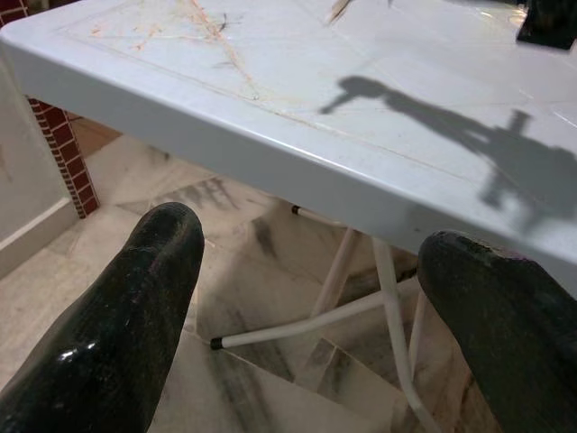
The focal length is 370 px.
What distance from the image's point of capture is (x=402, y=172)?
0.20 metres

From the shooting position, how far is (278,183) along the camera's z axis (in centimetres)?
22.7

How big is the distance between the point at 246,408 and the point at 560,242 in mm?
768

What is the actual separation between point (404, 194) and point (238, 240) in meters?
0.85

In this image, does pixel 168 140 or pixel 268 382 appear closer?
pixel 168 140

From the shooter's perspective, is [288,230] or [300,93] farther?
[288,230]

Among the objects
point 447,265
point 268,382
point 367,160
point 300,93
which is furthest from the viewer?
point 268,382

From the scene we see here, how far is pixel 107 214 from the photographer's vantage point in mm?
1032

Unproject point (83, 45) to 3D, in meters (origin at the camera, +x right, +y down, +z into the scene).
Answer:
(-0.147, -0.123, 0.261)

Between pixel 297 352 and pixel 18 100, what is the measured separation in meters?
0.82

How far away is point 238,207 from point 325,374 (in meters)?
0.52

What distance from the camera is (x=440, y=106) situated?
0.26m

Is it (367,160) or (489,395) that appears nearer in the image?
(489,395)

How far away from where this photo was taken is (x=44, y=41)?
25.9 cm

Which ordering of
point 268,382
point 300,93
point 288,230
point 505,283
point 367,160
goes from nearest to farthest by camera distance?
1. point 505,283
2. point 367,160
3. point 300,93
4. point 268,382
5. point 288,230

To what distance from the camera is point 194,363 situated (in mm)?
827

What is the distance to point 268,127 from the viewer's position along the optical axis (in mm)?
220

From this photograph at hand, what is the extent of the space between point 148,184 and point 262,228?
38.7 cm

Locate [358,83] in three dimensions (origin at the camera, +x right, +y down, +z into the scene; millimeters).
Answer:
(52, -98, 270)

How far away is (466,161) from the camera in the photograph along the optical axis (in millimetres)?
221

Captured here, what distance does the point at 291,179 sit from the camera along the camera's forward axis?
0.22 metres

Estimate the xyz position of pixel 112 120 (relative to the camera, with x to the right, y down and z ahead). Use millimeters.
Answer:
(-124, -67, 257)

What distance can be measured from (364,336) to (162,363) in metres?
0.89
